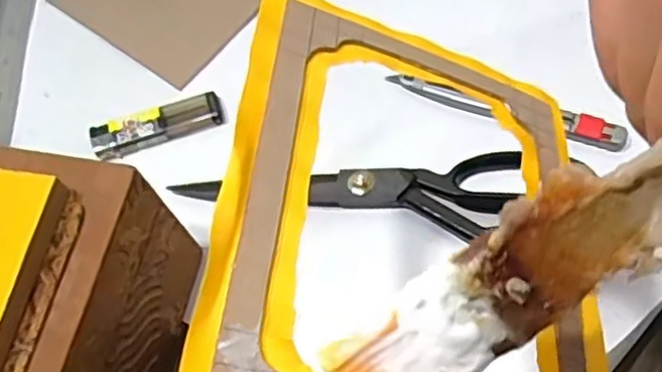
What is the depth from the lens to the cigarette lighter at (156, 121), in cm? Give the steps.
Edges: (90, 145), (222, 106)
Real span parallel to the image plane ~ 8.7 cm
Span in the image = sqrt((222 - 90)**2 + (145 - 106)**2) = 138 px
Focal length ~ 660 px
Distance = focal length * real span / span in the image = 660 * 8.7 / 138 = 41.6 cm
